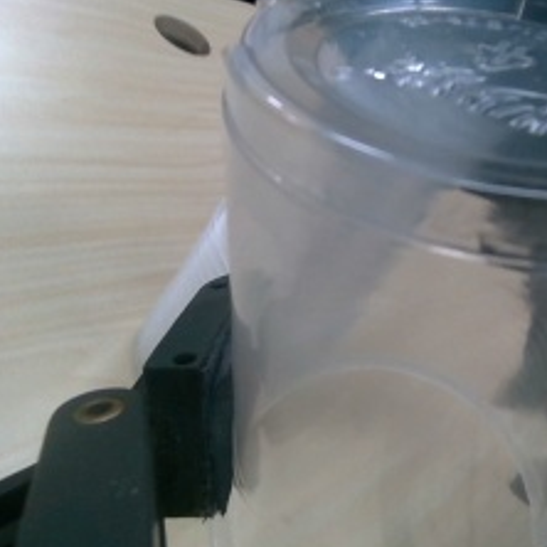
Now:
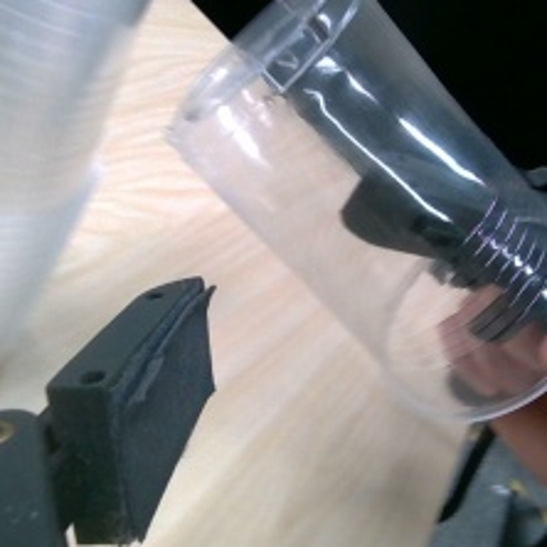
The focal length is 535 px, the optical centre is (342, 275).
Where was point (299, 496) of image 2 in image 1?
out of view
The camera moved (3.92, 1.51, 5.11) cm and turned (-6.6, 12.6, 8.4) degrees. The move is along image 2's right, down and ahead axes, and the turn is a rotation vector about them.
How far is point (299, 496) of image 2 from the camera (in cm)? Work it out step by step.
In image 1: out of view, so can't triangulate
Depth ~ 25.4 cm
